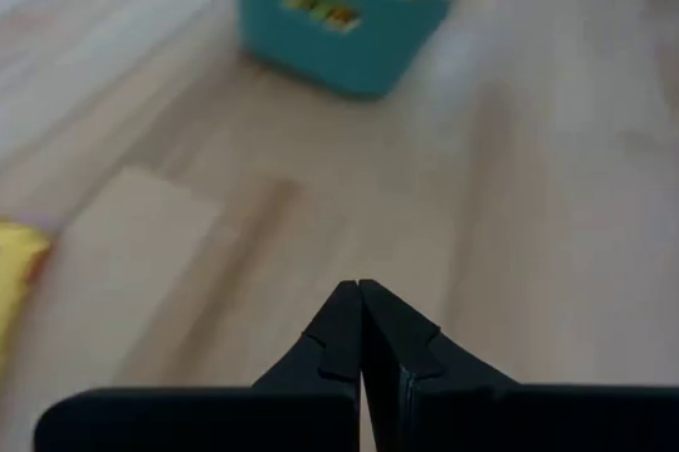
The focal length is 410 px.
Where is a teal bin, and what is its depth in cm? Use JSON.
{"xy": [350, 42], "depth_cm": 17.6}
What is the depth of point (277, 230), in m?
0.158
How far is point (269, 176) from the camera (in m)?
0.171
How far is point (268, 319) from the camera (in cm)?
13.9
